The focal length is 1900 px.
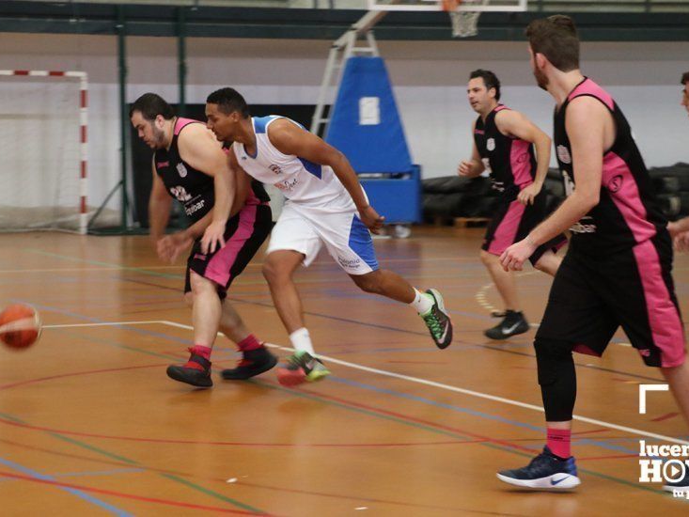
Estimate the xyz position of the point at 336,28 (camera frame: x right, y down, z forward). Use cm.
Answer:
(-15, -394, 3264)

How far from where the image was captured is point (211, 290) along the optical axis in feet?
36.4

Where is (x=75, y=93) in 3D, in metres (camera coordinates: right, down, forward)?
(-4.64, -2.85, 32.81)

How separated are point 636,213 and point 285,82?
89.6 feet

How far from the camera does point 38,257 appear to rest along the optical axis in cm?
2489

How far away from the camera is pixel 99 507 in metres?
7.11

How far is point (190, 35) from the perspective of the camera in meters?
31.5

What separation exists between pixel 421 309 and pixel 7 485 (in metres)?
4.91

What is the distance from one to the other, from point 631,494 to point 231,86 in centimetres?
2718

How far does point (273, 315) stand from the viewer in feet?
52.7

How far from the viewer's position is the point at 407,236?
29630 mm

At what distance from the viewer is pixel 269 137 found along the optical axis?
1078 centimetres

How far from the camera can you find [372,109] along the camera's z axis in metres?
28.6

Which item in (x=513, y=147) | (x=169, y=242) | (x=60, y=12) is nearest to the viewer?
(x=169, y=242)

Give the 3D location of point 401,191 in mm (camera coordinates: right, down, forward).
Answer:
(885, -1037, 29348)

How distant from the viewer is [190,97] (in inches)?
1328

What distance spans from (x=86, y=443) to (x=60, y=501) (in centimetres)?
157

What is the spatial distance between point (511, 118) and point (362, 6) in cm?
1962

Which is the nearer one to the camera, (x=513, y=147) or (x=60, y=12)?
(x=513, y=147)

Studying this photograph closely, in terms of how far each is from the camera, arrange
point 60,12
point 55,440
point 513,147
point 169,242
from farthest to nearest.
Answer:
point 60,12, point 513,147, point 169,242, point 55,440

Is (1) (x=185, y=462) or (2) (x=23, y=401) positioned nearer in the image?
(1) (x=185, y=462)

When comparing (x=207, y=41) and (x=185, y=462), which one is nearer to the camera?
(x=185, y=462)

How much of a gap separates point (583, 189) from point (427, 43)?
27.5 metres
